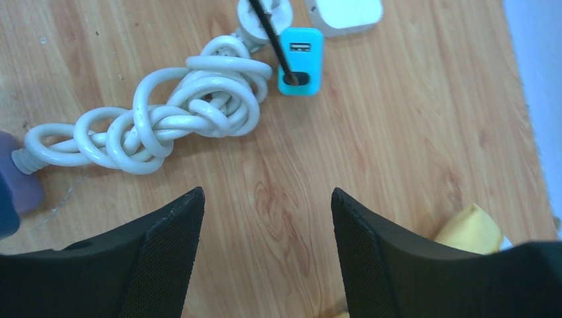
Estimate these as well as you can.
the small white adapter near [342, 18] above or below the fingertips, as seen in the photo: above
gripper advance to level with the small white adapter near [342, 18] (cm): 15.4
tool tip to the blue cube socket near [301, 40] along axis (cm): 8.0
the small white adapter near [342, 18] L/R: right
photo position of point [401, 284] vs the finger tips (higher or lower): lower
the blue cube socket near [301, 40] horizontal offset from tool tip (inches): right 0.7
